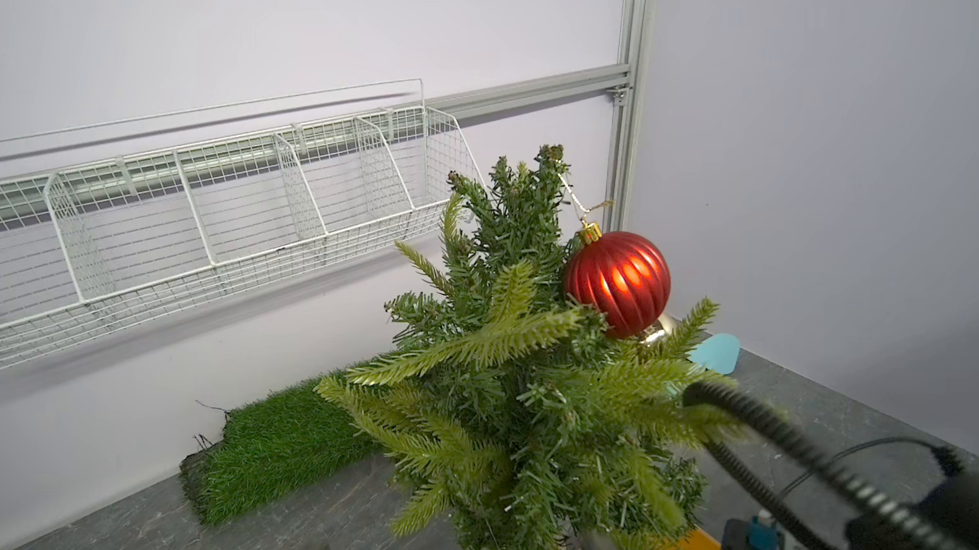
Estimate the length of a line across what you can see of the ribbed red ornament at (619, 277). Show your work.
Real size ≈ 5.3 cm
Edge pixels: (586, 243), (658, 317)
Size in pixels = √((658 - 586)² + (317 - 243)²) = 103 px
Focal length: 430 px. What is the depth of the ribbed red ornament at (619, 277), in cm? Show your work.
Depth = focal length × real size / size in pixels = 430 × 5.3 / 103 = 22.1 cm
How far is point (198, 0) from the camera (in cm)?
45.4
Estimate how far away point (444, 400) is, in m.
0.304
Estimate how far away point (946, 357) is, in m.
0.548
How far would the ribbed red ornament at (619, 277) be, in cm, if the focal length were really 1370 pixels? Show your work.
Depth = focal length × real size / size in pixels = 1370 × 5.3 / 103 = 70.5 cm
